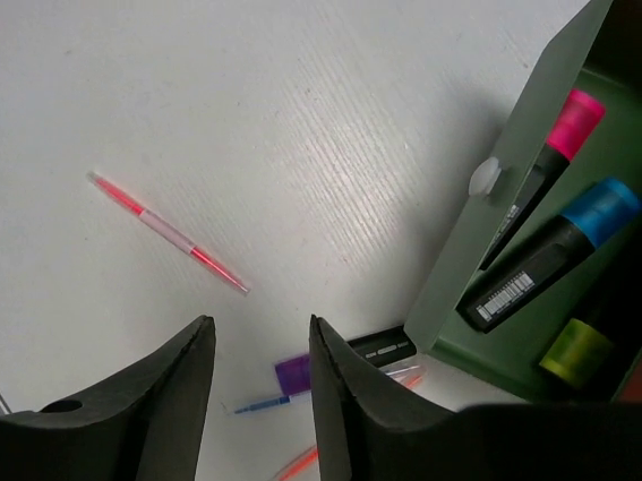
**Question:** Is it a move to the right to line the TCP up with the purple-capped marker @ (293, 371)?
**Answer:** Yes.

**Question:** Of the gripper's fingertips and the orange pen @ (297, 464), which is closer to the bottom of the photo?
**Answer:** The orange pen @ (297, 464).

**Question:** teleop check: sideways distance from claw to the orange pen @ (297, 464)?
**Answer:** 20 mm to the right.

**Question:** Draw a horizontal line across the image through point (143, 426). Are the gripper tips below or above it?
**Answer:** Above.

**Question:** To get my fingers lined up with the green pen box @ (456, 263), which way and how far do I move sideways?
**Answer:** 94 mm to the right.

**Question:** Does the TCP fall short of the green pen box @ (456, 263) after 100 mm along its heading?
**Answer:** No.

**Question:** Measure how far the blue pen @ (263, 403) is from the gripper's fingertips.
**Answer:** About 215 mm.

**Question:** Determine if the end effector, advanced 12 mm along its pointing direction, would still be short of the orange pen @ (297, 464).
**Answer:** Yes.

